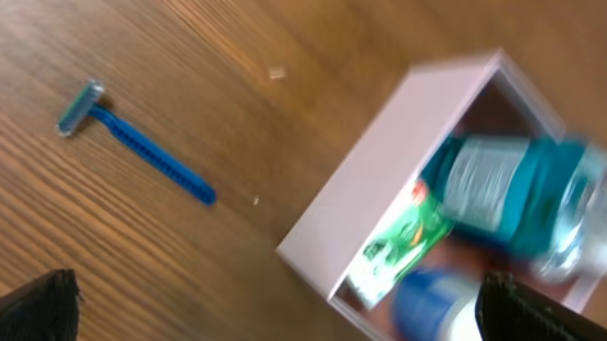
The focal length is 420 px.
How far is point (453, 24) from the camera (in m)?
0.374
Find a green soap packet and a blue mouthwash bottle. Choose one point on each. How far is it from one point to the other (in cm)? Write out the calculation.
Green soap packet: pixel (400, 244), depth ≈ 30.0 cm
Blue mouthwash bottle: pixel (511, 182), depth ≈ 27.2 cm
Difference across the image ≈ 8.0 cm
Depth difference = 30.0 - 27.2 = 2.8 cm
Distance = sqrt(difference across the image^2 + depth difference^2) = sqrt(8.0^2 + 2.8^2) = 8.5 cm
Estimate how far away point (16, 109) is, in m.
0.262
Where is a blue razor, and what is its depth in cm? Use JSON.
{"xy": [83, 108], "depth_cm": 27.1}
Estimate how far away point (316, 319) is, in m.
0.342
